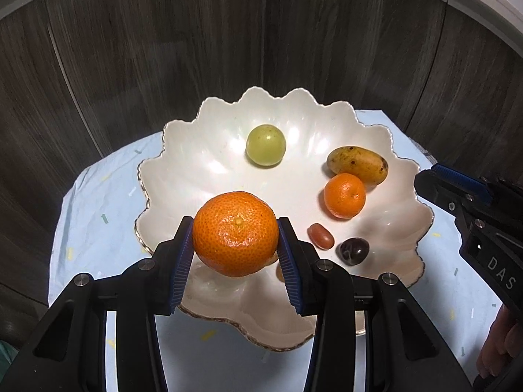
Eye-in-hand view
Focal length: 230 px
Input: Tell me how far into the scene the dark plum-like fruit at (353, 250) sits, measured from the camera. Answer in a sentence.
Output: The dark plum-like fruit at (353, 250) lies at roughly 17.2 cm from the camera.
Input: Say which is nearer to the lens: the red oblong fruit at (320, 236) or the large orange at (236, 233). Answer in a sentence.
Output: Looking at the red oblong fruit at (320, 236) and the large orange at (236, 233), the camera sits closer to the large orange.
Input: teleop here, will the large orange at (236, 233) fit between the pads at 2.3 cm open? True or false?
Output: false
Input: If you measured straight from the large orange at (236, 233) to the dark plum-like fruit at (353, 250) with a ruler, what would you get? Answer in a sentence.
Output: The distance of the large orange at (236, 233) from the dark plum-like fruit at (353, 250) is about 13.9 cm.
